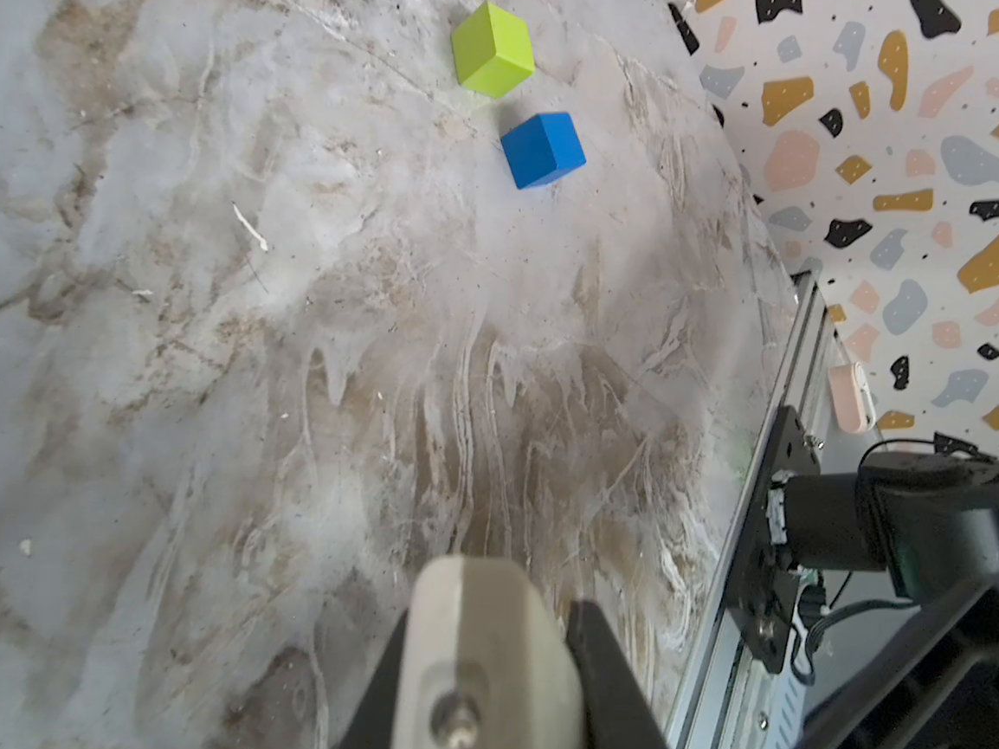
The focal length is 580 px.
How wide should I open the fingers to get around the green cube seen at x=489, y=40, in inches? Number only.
1.6

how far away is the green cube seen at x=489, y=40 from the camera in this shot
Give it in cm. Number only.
29.7

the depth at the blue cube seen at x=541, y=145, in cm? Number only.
31.1

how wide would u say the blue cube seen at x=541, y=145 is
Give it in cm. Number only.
4.0

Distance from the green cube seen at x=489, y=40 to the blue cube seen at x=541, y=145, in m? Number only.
0.056

